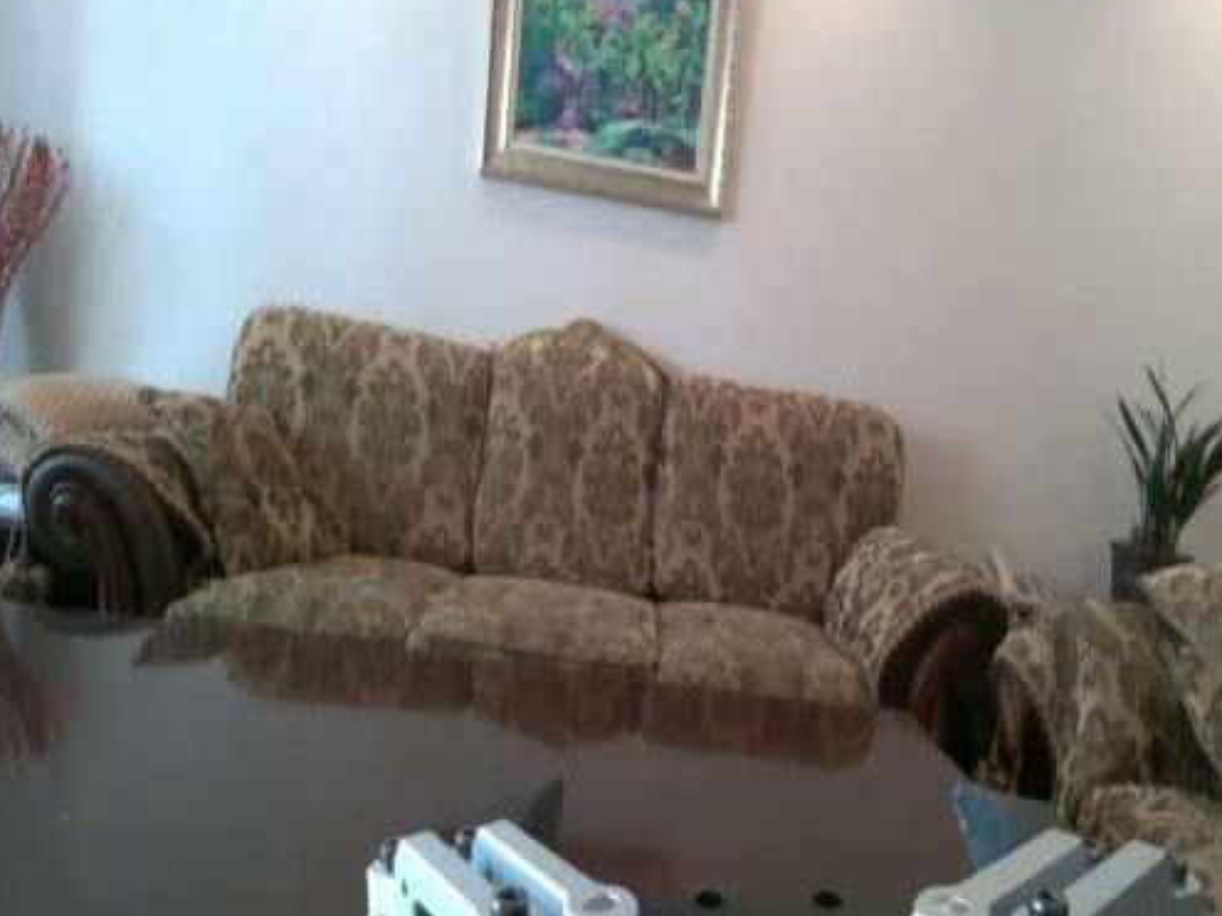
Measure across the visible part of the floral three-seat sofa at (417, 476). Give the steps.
Real span ≈ 260.0 cm
Opposite edges: (1, 410), (971, 565)
Span in the image = √((971 − 1)² + (565 − 410)²) = 982 px
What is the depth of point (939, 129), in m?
2.75
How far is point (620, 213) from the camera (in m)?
2.71
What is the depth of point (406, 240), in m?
2.67
